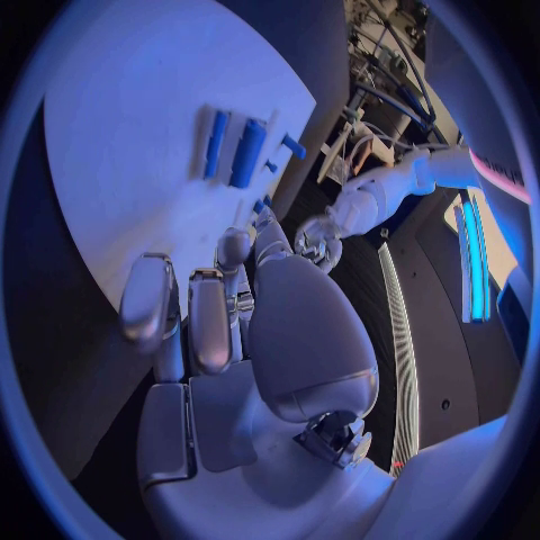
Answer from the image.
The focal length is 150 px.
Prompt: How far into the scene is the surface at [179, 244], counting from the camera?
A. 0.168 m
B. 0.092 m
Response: A.

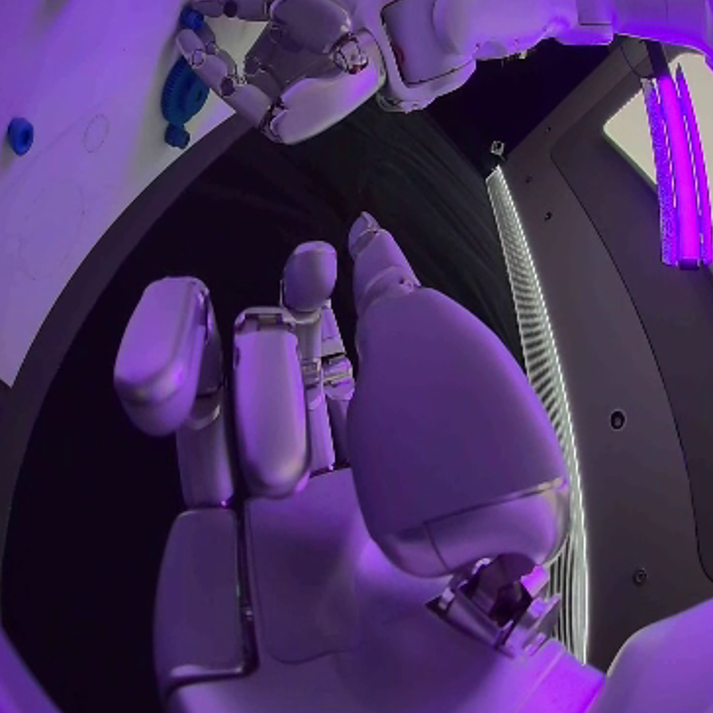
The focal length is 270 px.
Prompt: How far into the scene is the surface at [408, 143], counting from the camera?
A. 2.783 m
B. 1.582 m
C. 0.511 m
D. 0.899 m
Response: B.

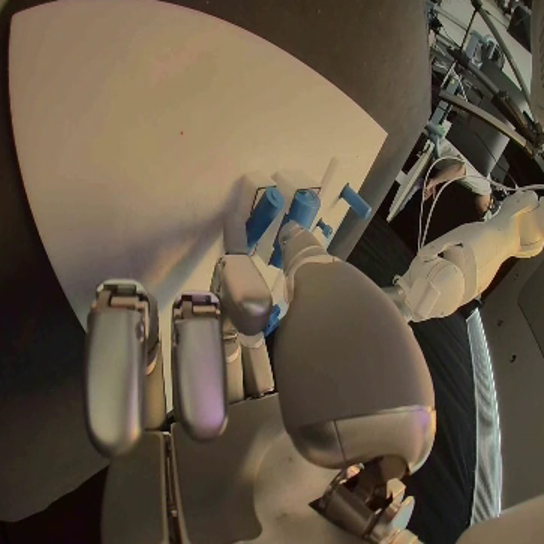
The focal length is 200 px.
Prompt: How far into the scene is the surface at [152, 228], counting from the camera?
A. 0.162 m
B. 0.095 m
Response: B.

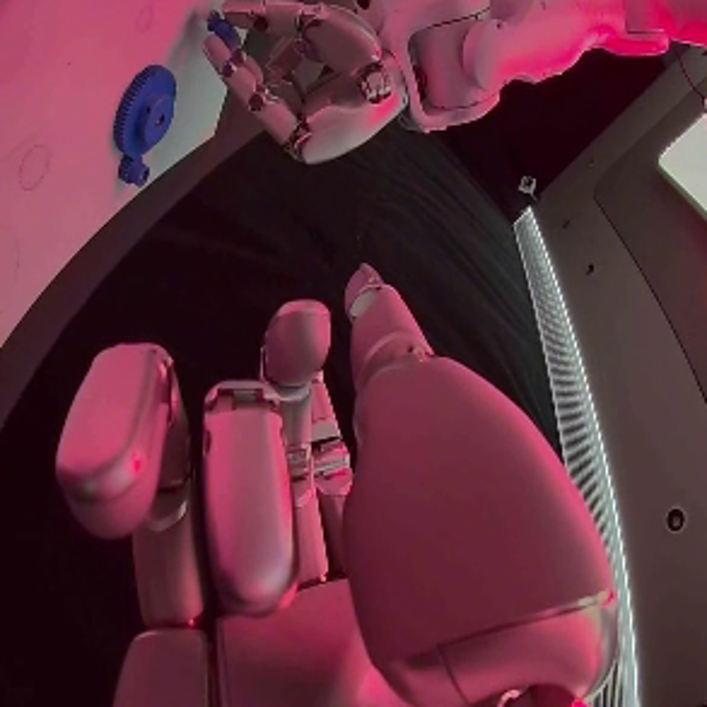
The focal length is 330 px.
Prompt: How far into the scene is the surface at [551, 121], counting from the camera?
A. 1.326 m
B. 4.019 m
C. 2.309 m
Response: C.

